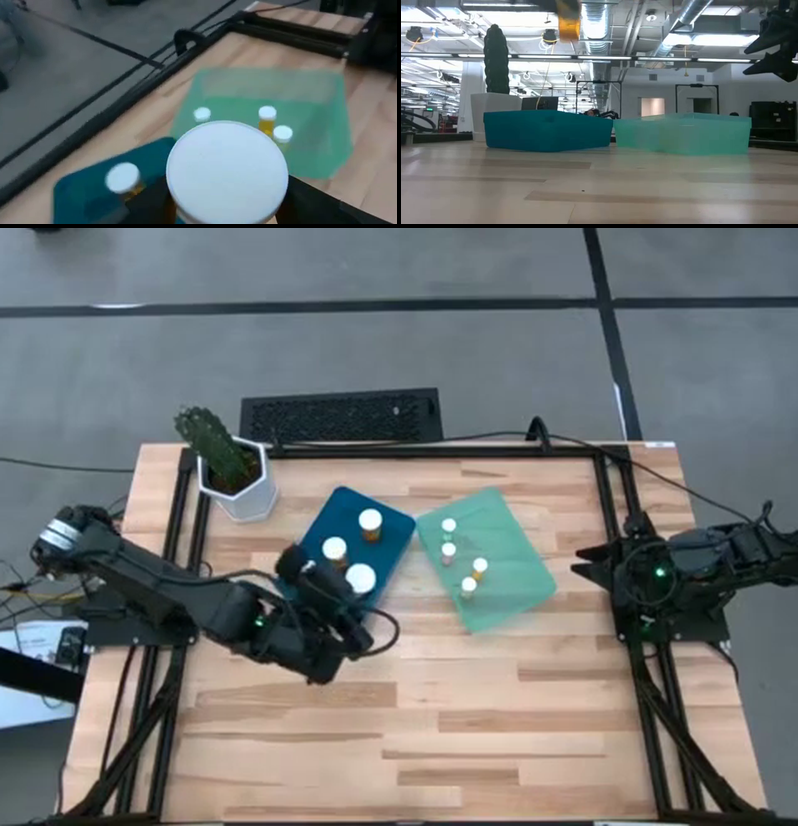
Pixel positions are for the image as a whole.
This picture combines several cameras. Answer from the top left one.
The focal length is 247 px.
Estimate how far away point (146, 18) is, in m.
2.946
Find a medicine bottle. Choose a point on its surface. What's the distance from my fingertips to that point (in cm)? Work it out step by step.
Where the fingertips would meet: pixel (222, 182), depth ≈ 11.0 cm
Medicine bottle: pixel (226, 183), depth ≈ 8.7 cm
Ahead = object depth - fingertip depth = 8.7 - 11.0 = -2.3 cm
Right of the fingertips ≈ -0.1 cm
Down from the fingertips ≈ -0.4 cm
Distance = √(ahead² + right² + down²) = √((-2.3)² + (-0.1)² + (-0.4)²) = 2.3 cm
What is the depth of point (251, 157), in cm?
9.3
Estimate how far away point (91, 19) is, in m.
3.158
